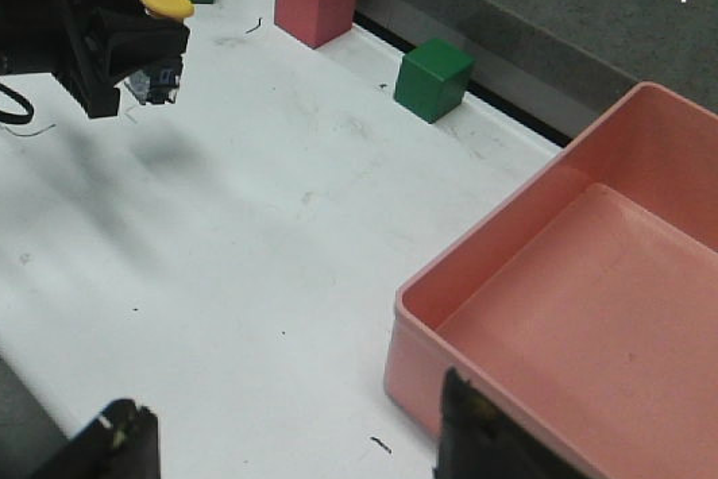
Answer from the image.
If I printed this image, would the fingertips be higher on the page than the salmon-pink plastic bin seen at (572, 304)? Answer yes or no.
No.
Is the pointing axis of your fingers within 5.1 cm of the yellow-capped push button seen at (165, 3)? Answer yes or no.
No.
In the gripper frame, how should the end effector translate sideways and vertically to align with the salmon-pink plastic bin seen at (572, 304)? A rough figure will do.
Right by 21 cm; down by 14 cm.
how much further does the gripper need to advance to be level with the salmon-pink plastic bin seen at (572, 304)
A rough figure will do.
Around 36 cm.
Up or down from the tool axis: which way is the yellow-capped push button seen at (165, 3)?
Up.
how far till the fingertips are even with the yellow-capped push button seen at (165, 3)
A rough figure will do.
Around 40 cm.
